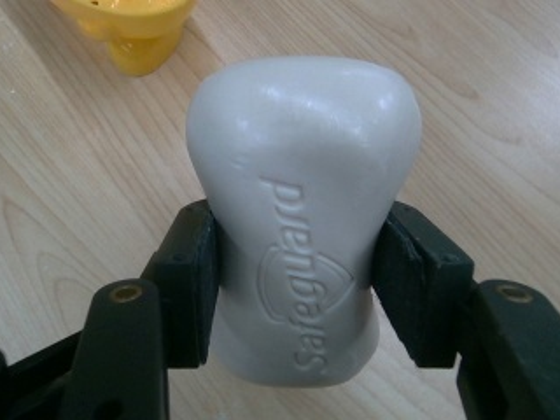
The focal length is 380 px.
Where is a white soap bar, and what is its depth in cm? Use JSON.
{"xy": [303, 123], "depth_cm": 7.6}
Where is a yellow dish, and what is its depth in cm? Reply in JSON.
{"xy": [139, 25], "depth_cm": 15.4}
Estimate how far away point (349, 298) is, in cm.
9.0
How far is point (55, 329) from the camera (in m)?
0.167
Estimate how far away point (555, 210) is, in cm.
19.3
